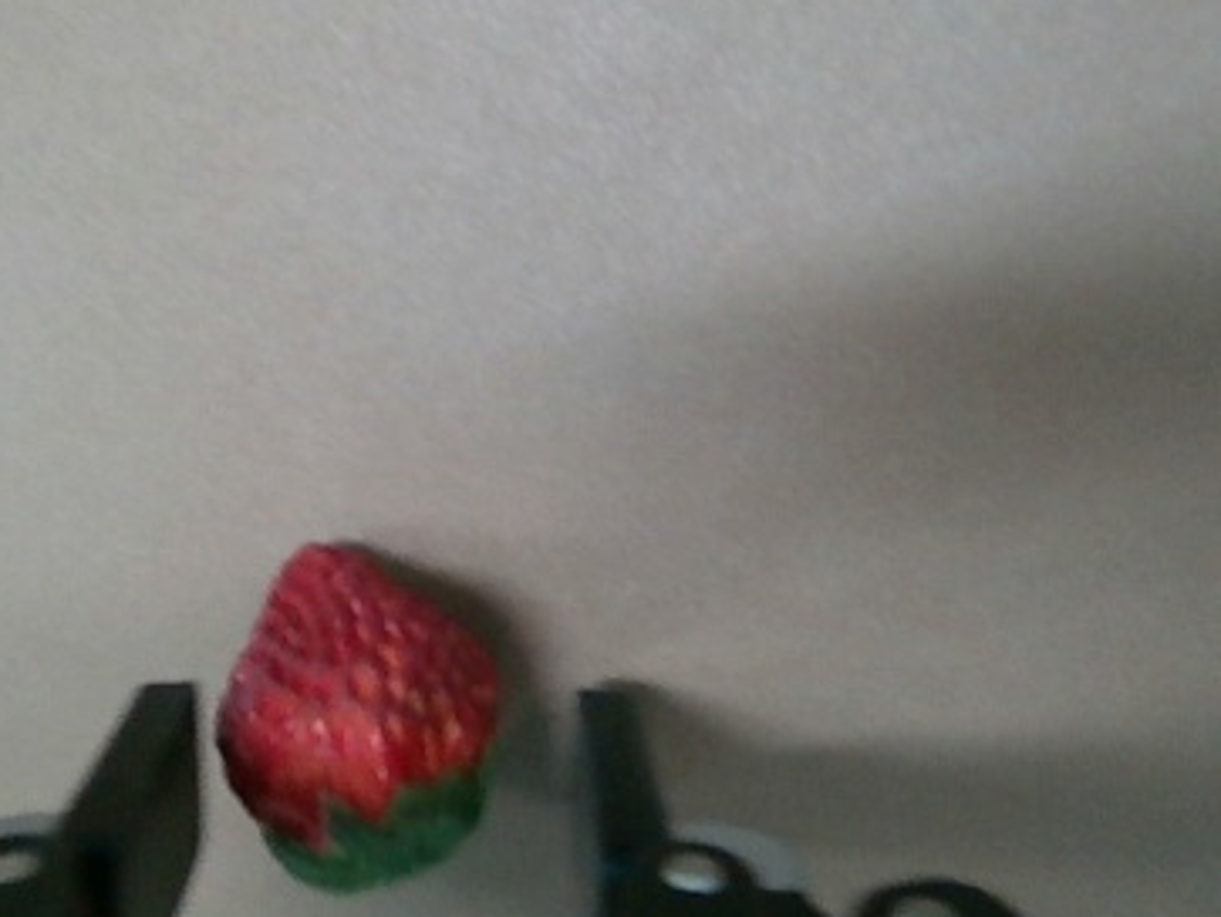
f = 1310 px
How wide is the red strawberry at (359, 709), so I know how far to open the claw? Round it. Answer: I'd estimate 3 cm.
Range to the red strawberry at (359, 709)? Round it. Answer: I'd say 15 cm.
